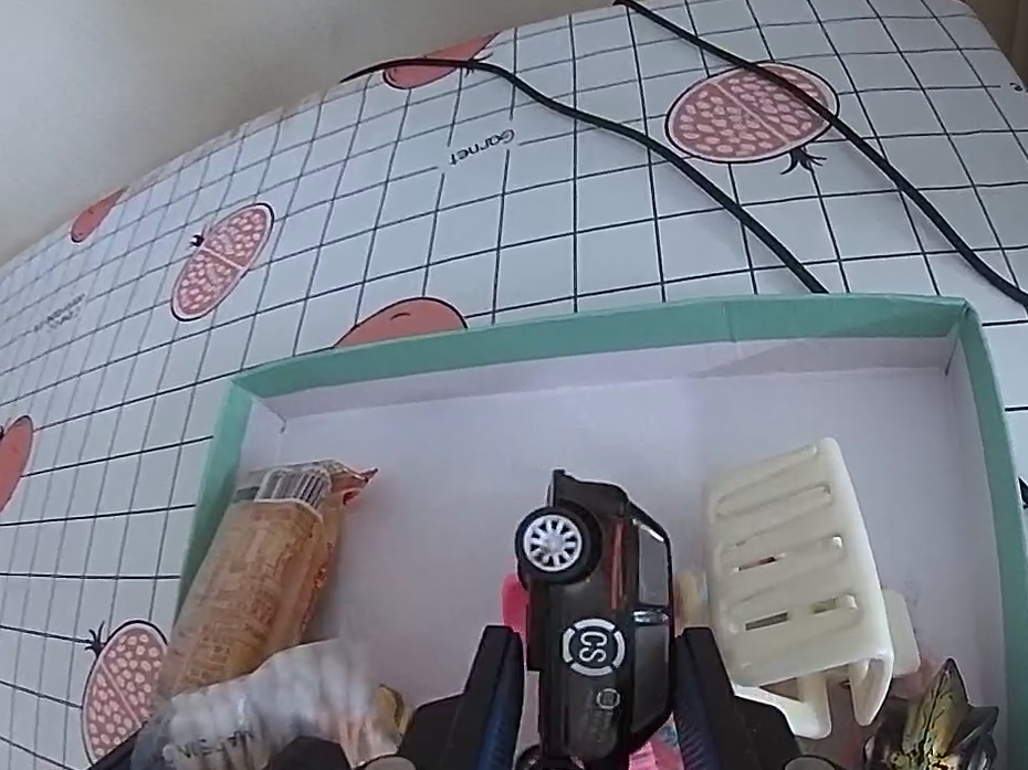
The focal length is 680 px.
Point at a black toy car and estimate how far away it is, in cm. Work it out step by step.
Location: (596, 565)
Edges: (531, 669), (668, 669)
Size in pixels = 668 - 531 = 137 px
Actual size ≈ 2.2 cm
Distance from the camera = focal length · actual size / size in pixels = 680 · 2.2 / 137 = 10.9 cm
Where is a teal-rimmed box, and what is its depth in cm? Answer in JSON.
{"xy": [848, 315], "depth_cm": 17.8}
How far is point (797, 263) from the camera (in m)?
0.208
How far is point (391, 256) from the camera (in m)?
0.262
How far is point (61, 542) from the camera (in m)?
0.259
